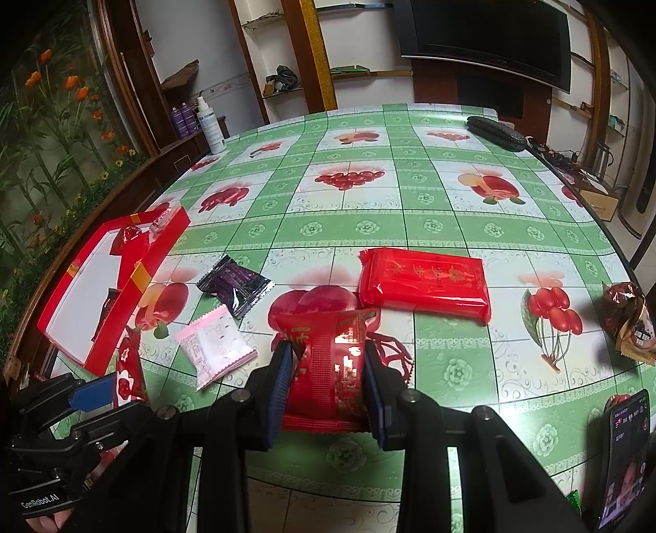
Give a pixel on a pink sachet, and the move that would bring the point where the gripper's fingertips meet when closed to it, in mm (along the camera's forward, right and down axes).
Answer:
(215, 353), offset (38, -80, 15)

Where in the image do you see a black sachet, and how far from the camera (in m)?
(234, 285), 0.210 m

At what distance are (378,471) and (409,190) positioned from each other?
28.7 cm

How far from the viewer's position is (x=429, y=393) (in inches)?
5.47

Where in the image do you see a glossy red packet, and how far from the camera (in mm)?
(328, 365), 100 mm

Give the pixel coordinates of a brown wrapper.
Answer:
(627, 324)

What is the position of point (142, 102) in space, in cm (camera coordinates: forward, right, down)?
(92.6, -110.3, -110.1)

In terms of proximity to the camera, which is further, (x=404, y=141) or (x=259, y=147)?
(x=259, y=147)

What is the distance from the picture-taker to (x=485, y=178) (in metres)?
0.282

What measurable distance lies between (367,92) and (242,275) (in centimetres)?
155.6

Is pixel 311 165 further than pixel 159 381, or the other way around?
pixel 311 165

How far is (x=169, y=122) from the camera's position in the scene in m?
1.095

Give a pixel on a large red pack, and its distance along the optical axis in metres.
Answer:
(424, 283), 0.174 metres

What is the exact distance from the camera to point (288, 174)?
370 mm

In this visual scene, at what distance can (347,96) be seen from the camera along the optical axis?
1232 millimetres

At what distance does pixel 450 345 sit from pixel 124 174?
1.455m

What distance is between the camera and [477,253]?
0.663ft

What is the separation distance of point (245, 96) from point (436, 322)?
1803 mm

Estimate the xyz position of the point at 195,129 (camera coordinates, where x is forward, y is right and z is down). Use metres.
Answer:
(1.197, -0.793, -0.946)

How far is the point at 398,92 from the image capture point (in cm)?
117.4

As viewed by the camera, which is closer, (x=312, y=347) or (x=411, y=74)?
(x=312, y=347)

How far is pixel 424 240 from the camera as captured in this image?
0.224m
